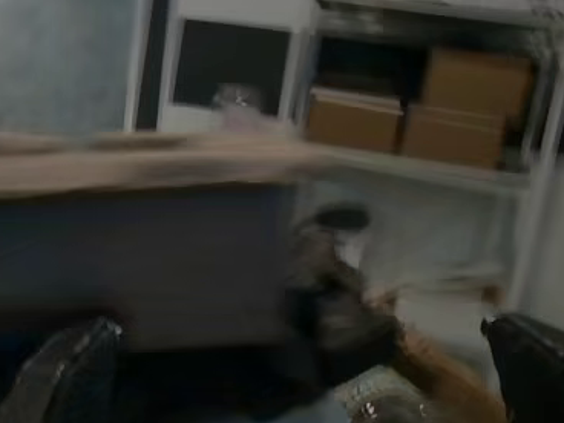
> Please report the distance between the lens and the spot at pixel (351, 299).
approximately 271mm
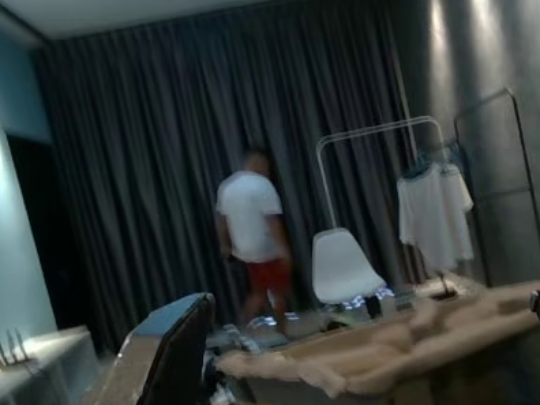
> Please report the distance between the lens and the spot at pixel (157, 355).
approximately 89mm
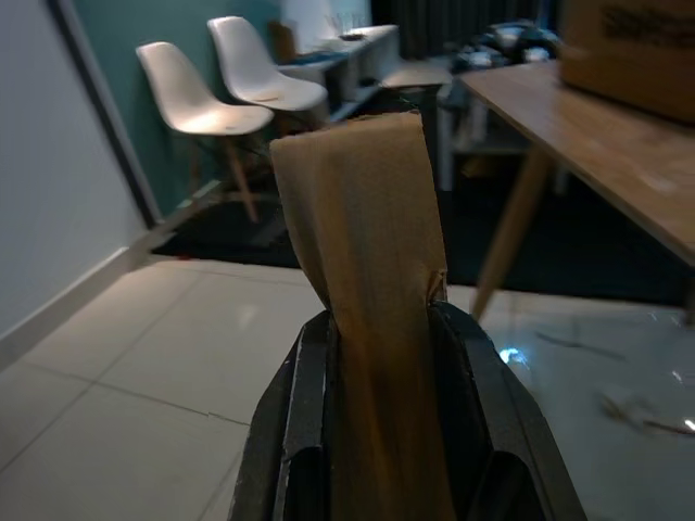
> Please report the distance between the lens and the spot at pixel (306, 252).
approximately 101mm
